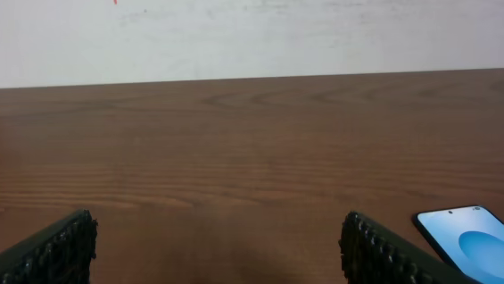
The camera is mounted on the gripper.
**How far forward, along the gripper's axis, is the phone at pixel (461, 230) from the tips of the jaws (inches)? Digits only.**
5.0

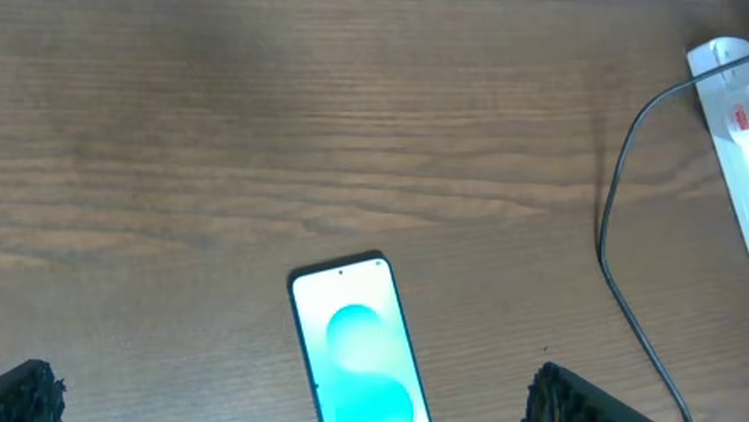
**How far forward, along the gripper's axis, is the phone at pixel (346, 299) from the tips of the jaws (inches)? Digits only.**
9.4

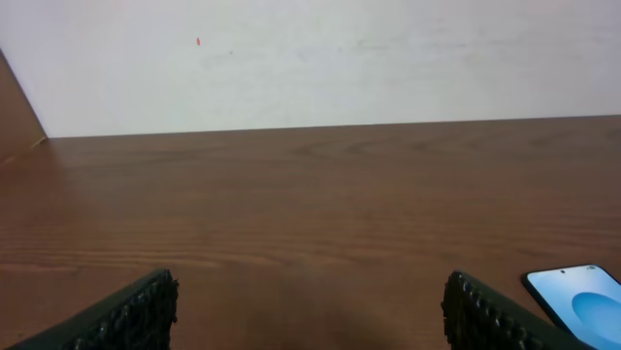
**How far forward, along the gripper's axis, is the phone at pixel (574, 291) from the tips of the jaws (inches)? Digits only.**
5.0

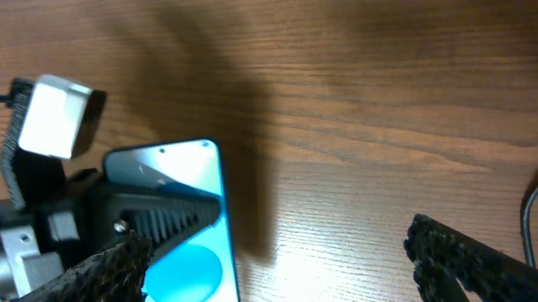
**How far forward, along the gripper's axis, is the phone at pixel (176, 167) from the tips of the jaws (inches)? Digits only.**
3.5

